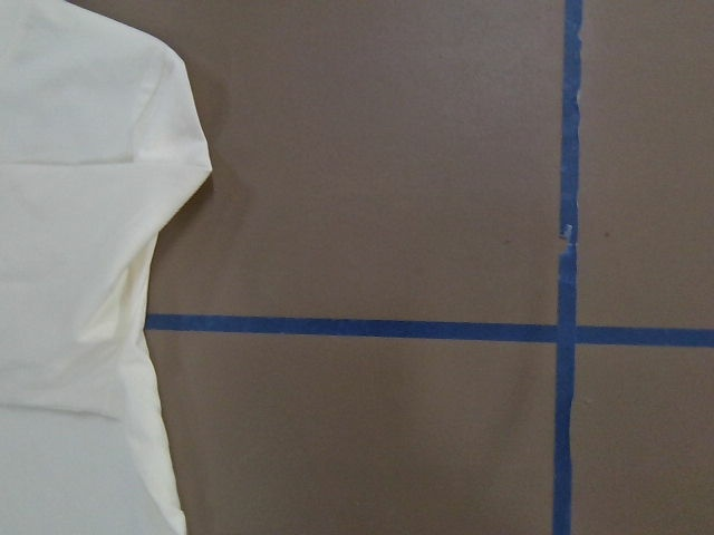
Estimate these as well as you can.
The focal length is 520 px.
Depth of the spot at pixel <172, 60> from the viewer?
roughly 31.8 centimeters
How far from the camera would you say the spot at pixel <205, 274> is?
roughly 31.4 centimeters
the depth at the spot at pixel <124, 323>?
roughly 30.5 centimeters
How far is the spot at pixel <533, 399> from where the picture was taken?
roughly 29.3 centimeters
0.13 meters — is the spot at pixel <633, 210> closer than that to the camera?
no
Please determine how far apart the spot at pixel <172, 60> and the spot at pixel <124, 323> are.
roughly 16.3 centimeters
